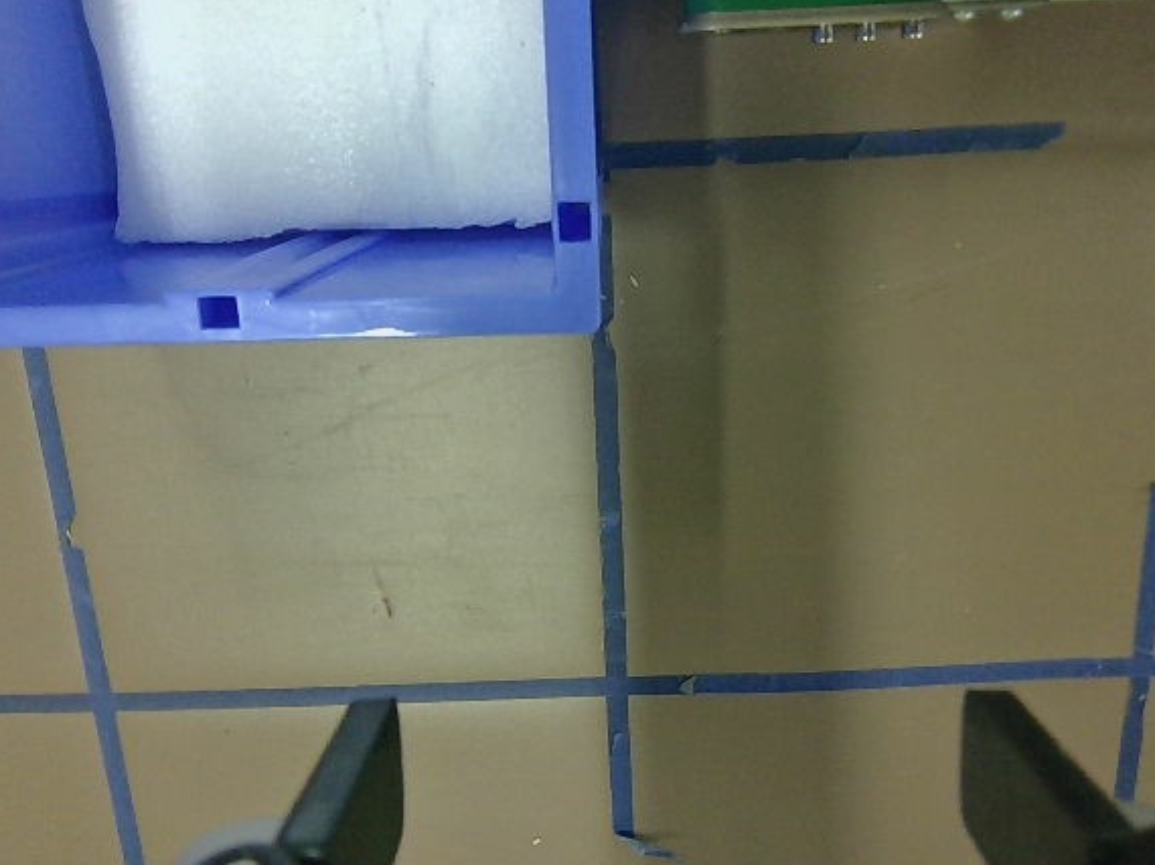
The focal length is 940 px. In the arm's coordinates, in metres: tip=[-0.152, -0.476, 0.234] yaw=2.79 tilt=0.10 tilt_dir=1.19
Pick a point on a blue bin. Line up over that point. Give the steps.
Blue bin: at (39, 272)
Spot straight below the gripper: (635, 395)
Error right in the picture ≈ -0.194 m
Error up in the picture ≈ 0.065 m
Picture right, in the arm's axes = (cos(yaw), sin(yaw)) = (cos(2.79), sin(2.79)) = (-0.939, 0.344)
Picture up, in the arm's axes = (-sin(yaw), cos(yaw)) = (-0.344, -0.939)
Move = error right × picture right + error up × picture up = -0.194 × (-0.939, 0.344) + 0.065 × (-0.344, -0.939) = (0.160, -0.128) m
Goal = tip + move = (-0.152, -0.476) + (0.160, -0.128) = (0.008, -0.604) m
Length of the move = √(0.160² + (-0.128)²) = 0.205 m
Lined up before the move (within 0.02 m)? 0.205 ≥ 0.02, so no
